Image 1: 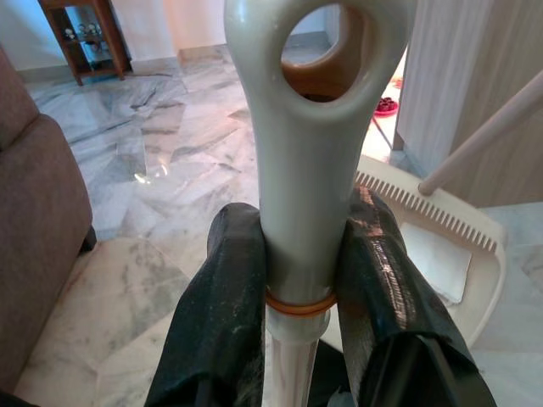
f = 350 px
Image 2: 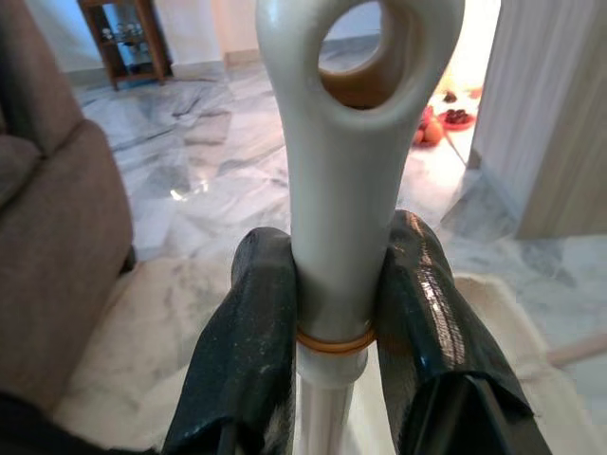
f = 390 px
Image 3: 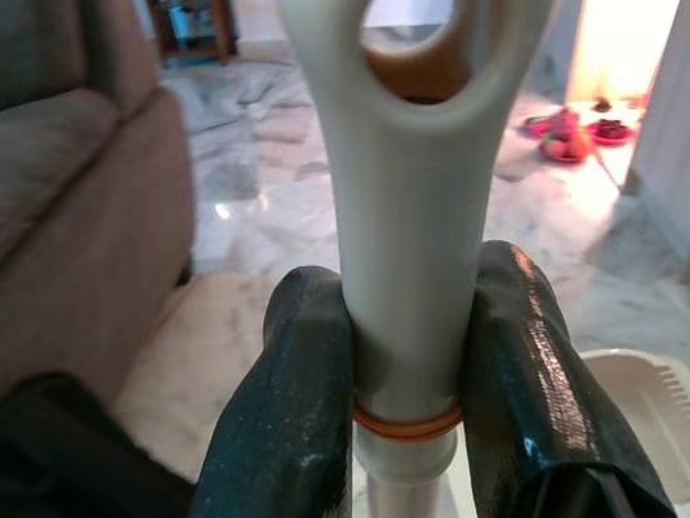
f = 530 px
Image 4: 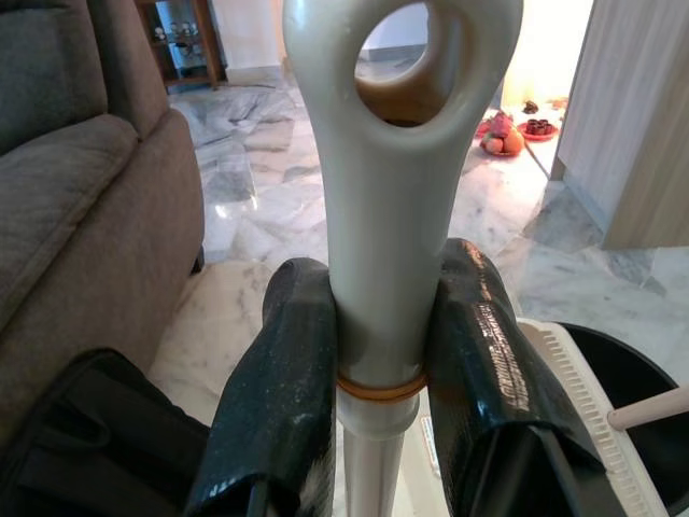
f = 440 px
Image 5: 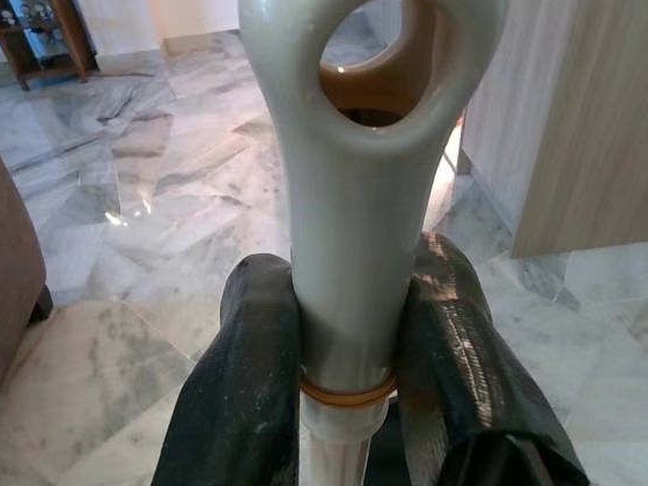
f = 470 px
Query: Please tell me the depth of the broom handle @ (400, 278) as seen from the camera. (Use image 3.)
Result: Depth: 72 mm.
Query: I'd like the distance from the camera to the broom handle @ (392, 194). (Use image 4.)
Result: 64 mm from the camera.
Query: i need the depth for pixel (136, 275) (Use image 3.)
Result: It's about 947 mm away.
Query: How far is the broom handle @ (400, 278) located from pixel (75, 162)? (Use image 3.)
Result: Roughly 880 mm.
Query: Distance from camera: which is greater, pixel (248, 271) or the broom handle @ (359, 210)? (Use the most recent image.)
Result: Pixel (248, 271) is the more distant one.
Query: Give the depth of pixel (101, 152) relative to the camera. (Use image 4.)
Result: I'd say 814 mm.
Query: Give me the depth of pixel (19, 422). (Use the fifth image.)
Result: Approximately 903 mm.
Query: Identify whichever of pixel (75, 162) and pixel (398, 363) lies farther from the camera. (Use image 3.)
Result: I'd go with pixel (75, 162).
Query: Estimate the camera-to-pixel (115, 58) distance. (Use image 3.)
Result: Roughly 913 mm from the viewpoint.
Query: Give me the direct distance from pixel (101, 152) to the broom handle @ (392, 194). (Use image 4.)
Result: Best guess: 902 mm.
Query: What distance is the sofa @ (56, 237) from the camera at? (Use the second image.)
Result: 797 mm or so.
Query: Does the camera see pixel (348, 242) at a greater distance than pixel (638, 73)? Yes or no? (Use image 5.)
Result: No.
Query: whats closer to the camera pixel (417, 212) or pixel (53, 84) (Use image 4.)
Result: Pixel (417, 212) is closer.
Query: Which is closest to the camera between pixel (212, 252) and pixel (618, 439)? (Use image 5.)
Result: Pixel (618, 439).
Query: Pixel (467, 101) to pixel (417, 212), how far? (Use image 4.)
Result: Somewhere around 17 mm.
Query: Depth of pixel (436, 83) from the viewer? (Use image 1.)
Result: Around 1006 mm.
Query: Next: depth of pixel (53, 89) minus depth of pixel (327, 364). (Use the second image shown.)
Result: Roughly 736 mm farther from the camera.
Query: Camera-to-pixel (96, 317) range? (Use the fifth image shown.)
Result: Estimated at 1102 mm.
